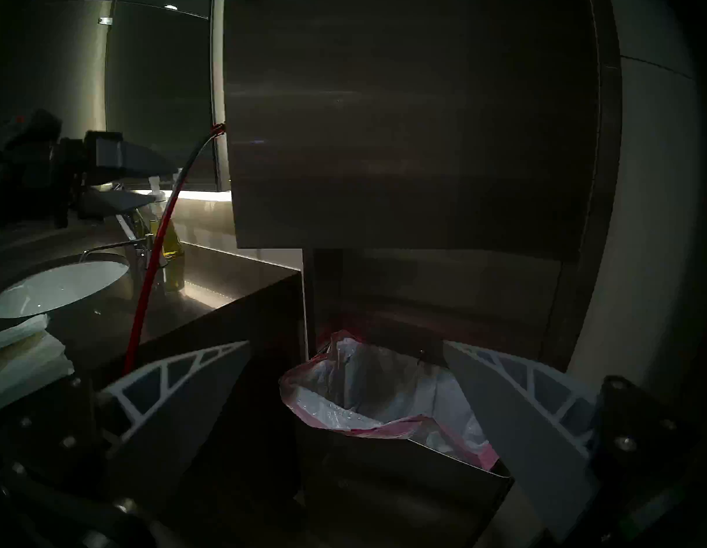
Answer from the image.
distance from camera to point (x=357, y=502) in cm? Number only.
50.1

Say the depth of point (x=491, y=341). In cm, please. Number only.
46.2

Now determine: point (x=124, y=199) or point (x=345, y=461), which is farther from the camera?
point (x=345, y=461)

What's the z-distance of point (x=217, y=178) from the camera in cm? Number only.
49.3

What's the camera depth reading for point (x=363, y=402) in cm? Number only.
60.5

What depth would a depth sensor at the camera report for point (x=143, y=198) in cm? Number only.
30.4

